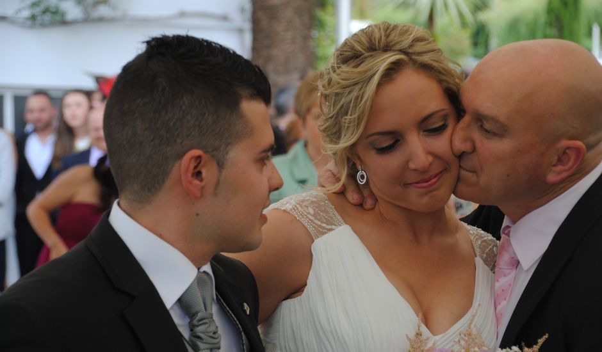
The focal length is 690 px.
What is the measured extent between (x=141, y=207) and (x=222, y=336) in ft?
1.76

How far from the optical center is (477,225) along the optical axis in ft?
12.3

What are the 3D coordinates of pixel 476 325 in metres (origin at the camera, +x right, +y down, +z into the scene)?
(0.76, 0.65, 3.00)

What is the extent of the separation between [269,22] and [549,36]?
4226 millimetres

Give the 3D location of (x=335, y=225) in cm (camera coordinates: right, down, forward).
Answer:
(16, 23, 318)

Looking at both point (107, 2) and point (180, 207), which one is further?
point (107, 2)

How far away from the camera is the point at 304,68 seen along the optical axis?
1109 centimetres

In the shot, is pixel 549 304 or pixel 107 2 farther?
pixel 107 2

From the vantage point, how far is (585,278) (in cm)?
264

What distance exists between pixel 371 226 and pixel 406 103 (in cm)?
64

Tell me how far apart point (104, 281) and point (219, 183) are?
48 centimetres

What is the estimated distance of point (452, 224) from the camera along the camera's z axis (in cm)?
347

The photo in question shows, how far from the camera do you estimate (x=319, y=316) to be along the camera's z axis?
9.61ft

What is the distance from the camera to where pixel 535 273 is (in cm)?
279

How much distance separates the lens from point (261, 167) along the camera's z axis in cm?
236

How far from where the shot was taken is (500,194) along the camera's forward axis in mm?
3012

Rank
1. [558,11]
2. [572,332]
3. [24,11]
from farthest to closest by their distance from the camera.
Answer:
[24,11] > [558,11] > [572,332]

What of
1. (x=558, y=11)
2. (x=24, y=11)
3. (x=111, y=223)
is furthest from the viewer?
(x=24, y=11)

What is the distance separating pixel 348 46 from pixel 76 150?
19.6 feet

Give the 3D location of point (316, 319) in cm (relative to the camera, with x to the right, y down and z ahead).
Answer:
(6, 61, 293)

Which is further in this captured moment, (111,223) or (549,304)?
(549,304)

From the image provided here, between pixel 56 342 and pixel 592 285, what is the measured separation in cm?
192

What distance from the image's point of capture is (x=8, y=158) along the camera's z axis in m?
8.09
